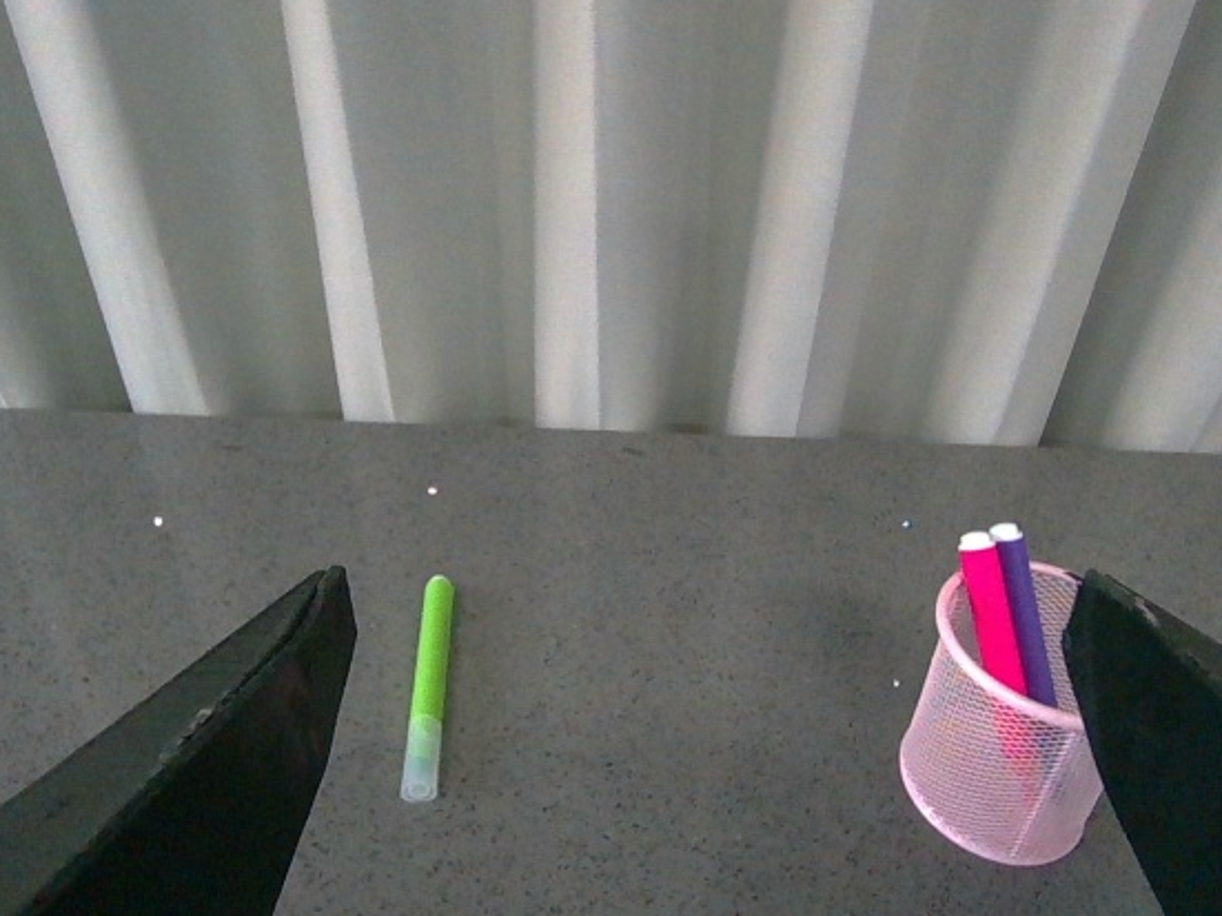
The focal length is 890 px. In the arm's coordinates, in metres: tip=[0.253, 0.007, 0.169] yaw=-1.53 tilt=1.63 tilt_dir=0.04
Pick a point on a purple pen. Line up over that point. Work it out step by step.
Purple pen: at (1007, 535)
Going straight down, the gripper lands: below the image
Error right in the image ≈ 0.163 m
Error up in the image ≈ 0.233 m
Image right, in the arm's axes = (cos(yaw), sin(yaw)) = (cos(-1.53), sin(-1.53)) = (0.041, -0.999)
Image up, in the arm's axes = (-sin(yaw), cos(yaw)) = (0.999, 0.041)
Move = error right · image right + error up · image up = 0.163 · (0.041, -0.999) + 0.233 · (0.999, 0.041) = (0.239, -0.153) m
Goal = tip + move = (0.253, 0.007) + (0.239, -0.153) = (0.492, -0.146) m
Distance to move = √(0.239² + (-0.153)²) = 0.284 m
Lined up already (within 0.02 m)? 0.284 ≥ 0.02, so no
